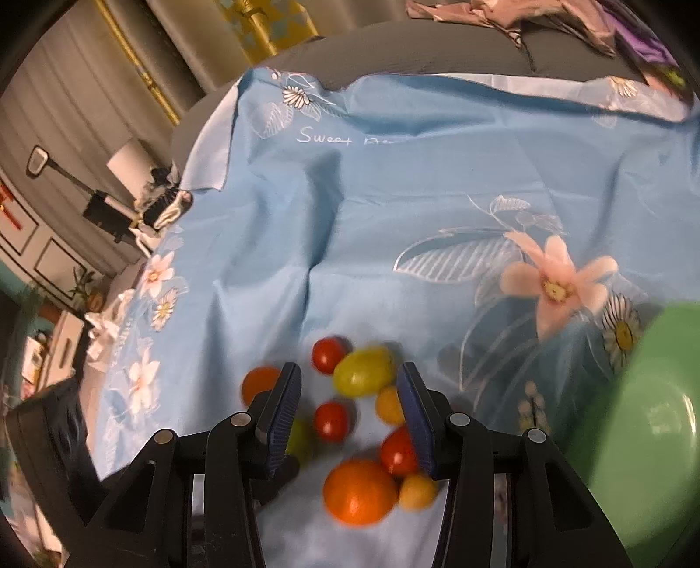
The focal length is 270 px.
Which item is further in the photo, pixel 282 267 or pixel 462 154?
pixel 462 154

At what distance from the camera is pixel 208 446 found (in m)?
0.062

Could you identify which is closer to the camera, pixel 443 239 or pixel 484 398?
pixel 484 398

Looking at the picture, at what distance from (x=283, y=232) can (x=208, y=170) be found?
35.8 centimetres

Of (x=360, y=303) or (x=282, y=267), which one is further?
(x=282, y=267)

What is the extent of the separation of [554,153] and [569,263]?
0.200 meters

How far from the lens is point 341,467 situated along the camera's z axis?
136 mm

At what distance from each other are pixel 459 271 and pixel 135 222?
0.830 meters

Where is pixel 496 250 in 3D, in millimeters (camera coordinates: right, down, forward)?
(108, -37, 174)

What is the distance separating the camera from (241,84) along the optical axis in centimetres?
33.8

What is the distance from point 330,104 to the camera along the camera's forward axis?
333 mm

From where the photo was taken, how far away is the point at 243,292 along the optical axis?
9.60 inches

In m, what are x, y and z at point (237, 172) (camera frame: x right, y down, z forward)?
(-0.216, -0.246, 0.449)

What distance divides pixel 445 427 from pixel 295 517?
15.7cm

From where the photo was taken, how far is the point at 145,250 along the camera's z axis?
0.570m

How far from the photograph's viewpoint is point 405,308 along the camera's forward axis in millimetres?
196

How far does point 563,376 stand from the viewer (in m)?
0.117

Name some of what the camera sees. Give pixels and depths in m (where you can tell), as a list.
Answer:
- tomato [330,420]: 0.165 m
- green bowl [647,437]
